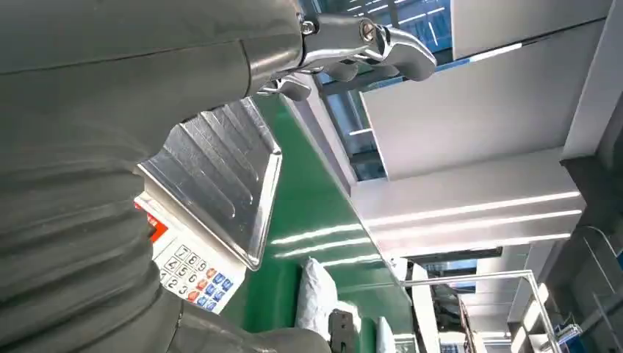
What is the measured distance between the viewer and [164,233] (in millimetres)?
297

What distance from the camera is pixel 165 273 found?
0.982 feet

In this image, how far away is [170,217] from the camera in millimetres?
301
